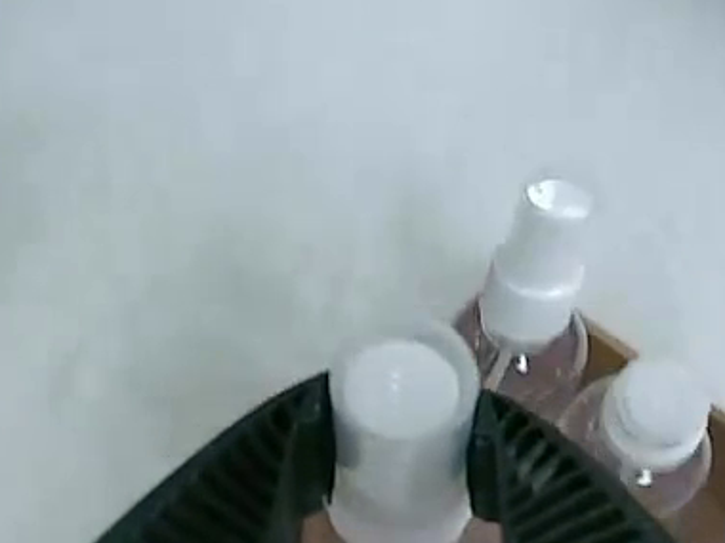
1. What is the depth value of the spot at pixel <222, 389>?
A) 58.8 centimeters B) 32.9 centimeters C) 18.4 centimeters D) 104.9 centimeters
B)
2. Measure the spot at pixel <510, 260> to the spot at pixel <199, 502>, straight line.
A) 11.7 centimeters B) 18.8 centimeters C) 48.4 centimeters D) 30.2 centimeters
A)
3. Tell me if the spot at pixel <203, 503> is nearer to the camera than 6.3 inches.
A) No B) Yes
B)
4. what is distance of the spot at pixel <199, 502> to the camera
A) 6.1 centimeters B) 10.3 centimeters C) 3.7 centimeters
B)
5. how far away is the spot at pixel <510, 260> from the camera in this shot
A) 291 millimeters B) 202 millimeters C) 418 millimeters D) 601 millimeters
B)
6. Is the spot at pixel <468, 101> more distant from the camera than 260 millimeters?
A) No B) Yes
B)
